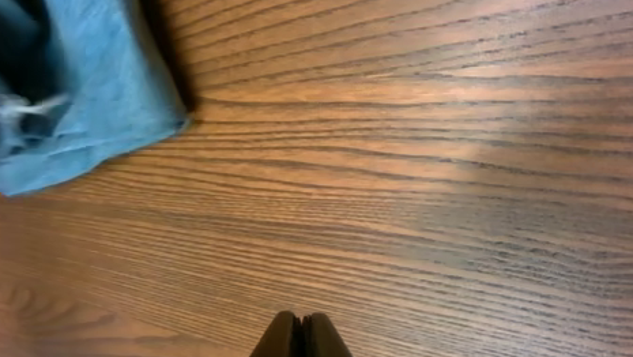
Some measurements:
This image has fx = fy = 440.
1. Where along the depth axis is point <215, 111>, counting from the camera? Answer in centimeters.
24.3 cm
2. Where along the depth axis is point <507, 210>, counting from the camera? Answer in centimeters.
18.6 cm
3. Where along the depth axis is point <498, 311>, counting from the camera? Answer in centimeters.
19.8 cm
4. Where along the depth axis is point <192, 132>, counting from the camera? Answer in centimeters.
25.5 cm
